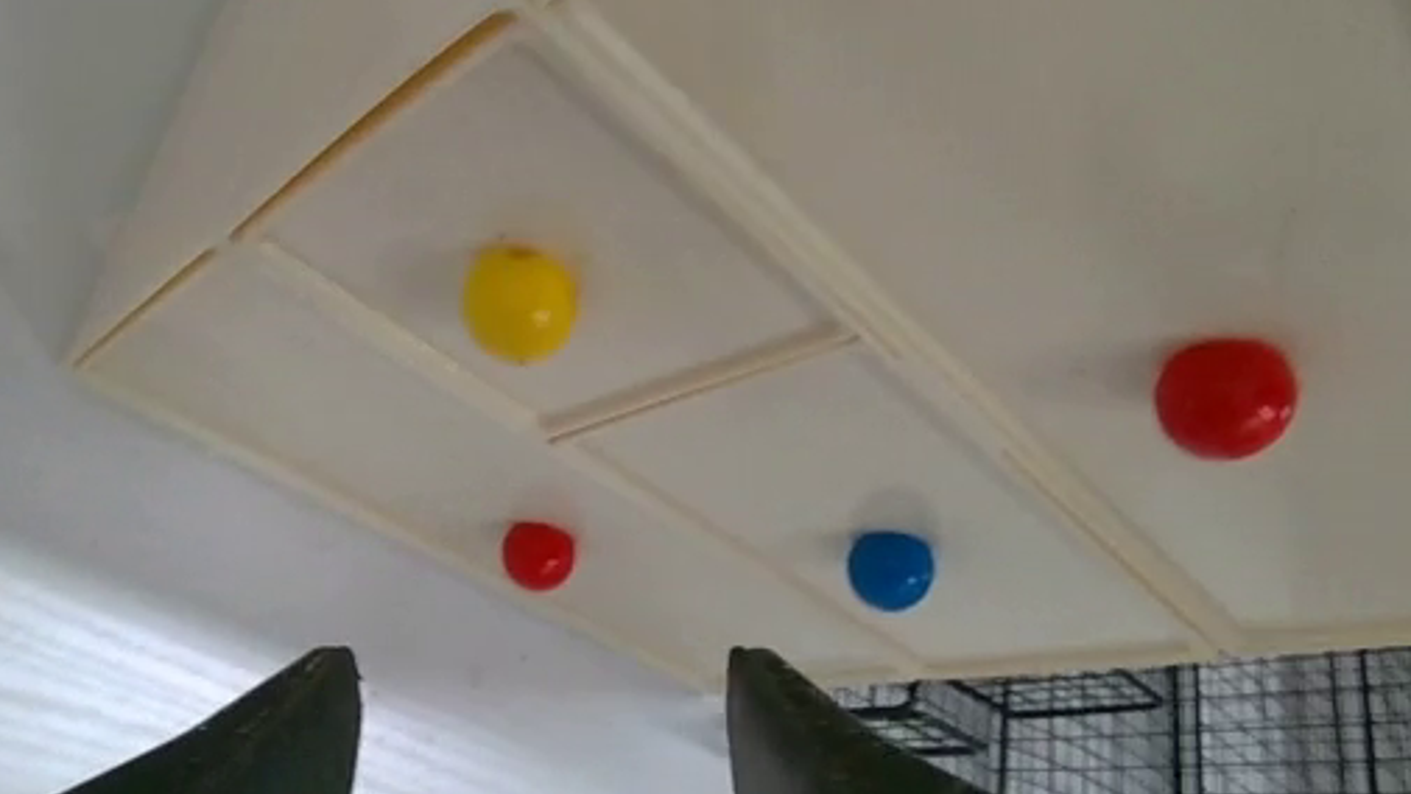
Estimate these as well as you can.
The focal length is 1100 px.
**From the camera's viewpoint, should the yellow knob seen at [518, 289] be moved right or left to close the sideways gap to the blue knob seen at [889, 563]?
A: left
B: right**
B

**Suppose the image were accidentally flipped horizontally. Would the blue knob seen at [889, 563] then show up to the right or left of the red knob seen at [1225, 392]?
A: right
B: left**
A

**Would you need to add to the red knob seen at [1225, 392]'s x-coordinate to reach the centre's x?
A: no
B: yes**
A

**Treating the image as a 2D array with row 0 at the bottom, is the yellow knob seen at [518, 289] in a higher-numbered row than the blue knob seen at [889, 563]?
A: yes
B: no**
A

